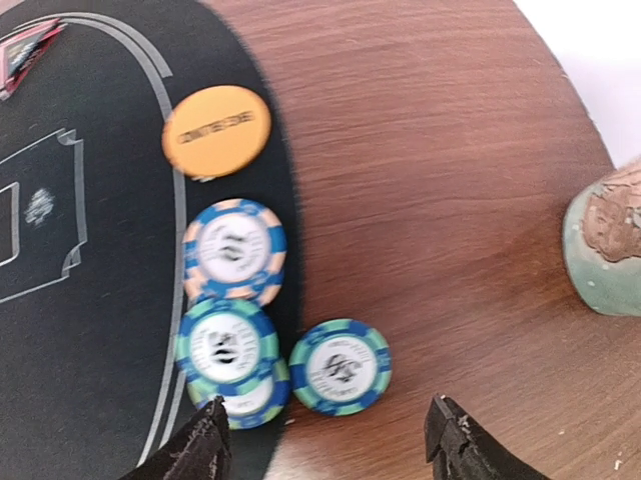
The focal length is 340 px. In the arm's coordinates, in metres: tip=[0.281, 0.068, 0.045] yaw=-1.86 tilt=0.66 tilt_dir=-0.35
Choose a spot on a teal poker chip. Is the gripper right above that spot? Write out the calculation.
Teal poker chip: pixel (342, 360)
Going straight down, the gripper lands at: (327, 396)
Offset right in the image ≈ 0.006 m
Offset up in the image ≈ 0.014 m
Image right, in the arm's axes = (cos(yaw), sin(yaw)) = (cos(-1.86), sin(-1.86)) = (-0.285, -0.958)
Image up, in the arm's axes = (-sin(yaw), cos(yaw)) = (0.958, -0.285)
Move = offset right * image right + offset up * image up = 0.006 * (-0.285, -0.958) + 0.014 * (0.958, -0.285) = (0.012, -0.010) m
Target = tip + move = (0.281, 0.068) + (0.012, -0.010) = (0.293, 0.058) m
Length of the move = sqrt(0.012^2 + (-0.010)^2) = 0.016 m
Lined up (within 0.02 m)? 0.016 < 0.02, so yes
